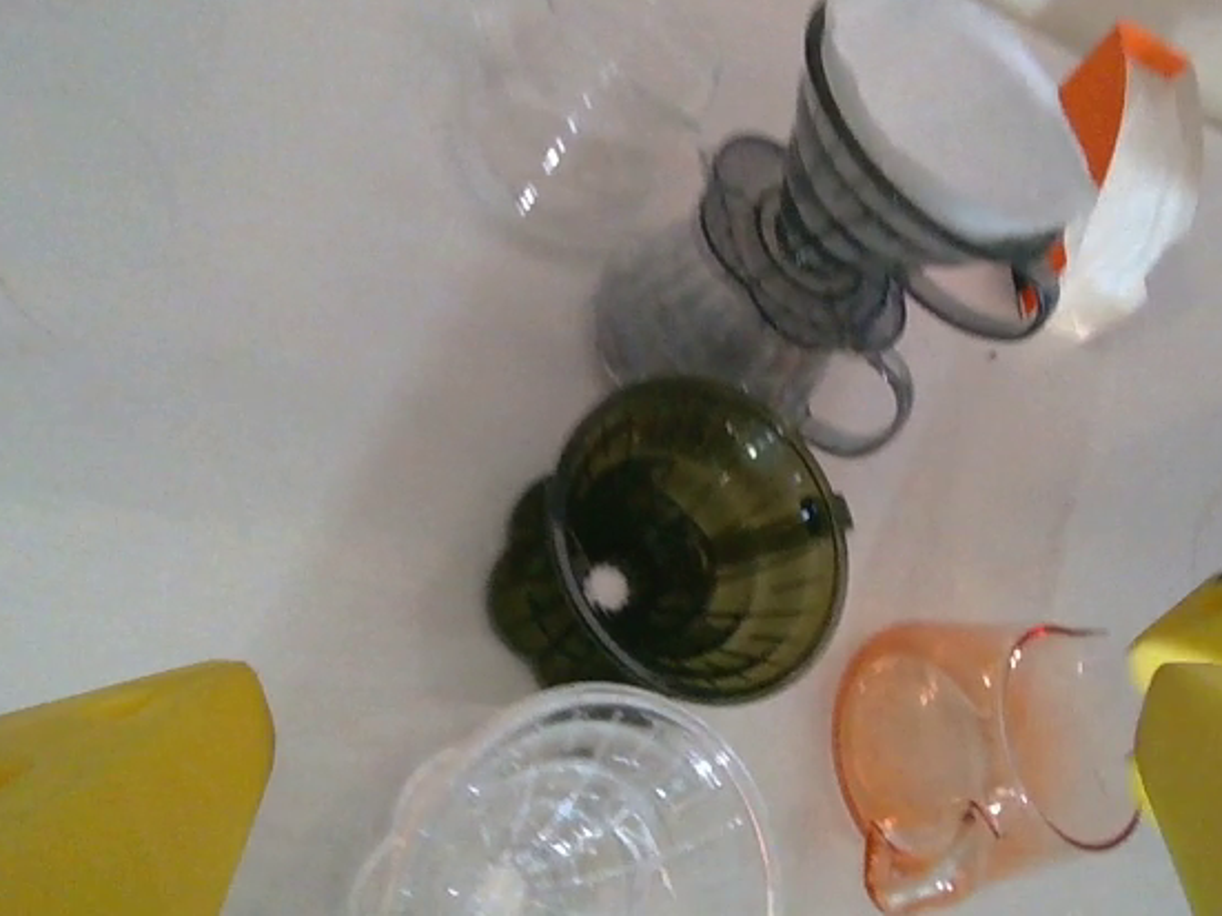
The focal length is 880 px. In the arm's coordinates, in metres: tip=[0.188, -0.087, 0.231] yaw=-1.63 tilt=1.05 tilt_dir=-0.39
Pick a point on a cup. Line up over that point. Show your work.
Cup: pixel (928, 717)
Going straight down, the gripper lands at: (348, 814)
Error right in the picture ~ 0.237 m
Error up in the picture ~ 0.044 m
Picture right, in the arm's axes = (cos(yaw), sin(yaw)) = (cos(-1.63), sin(-1.63)) = (-0.059, -0.998)
Picture up, in the arm's axes = (-sin(yaw), cos(yaw)) = (0.998, -0.059)
Move = error right * picture right + error up * picture up = 0.237 * (-0.059, -0.998) + 0.044 * (0.998, -0.059) = (0.030, -0.239) m
Goal = tip + move = (0.188, -0.087) + (0.030, -0.239) = (0.218, -0.326) m
Distance to move = sqrt(0.030**2 + (-0.239)**2) = 0.241 m
Lined up already (within 0.02 m)? 0.241 >= 0.02, so no
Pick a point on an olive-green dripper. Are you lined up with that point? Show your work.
Olive-green dripper: pixel (673, 562)
Going straight down, the gripper lands at: (348, 814)
Error right in the picture ~ 0.100 m
Error up in the picture ~ 0.089 m
Picture right, in the arm's axes = (cos(yaw), sin(yaw)) = (cos(-1.63), sin(-1.63)) = (-0.059, -0.998)
Picture up, in the arm's axes = (-sin(yaw), cos(yaw)) = (0.998, -0.059)
Move = error right * picture right + error up * picture up = 0.100 * (-0.059, -0.998) + 0.089 * (0.998, -0.059) = (0.083, -0.105) m
Goal = tip + move = (0.188, -0.087) + (0.083, -0.105) = (0.271, -0.192) m
Distance to move = sqrt(0.083**2 + (-0.105)**2) = 0.134 m
Lined up (within 0.02 m)? 0.134 >= 0.02, so no
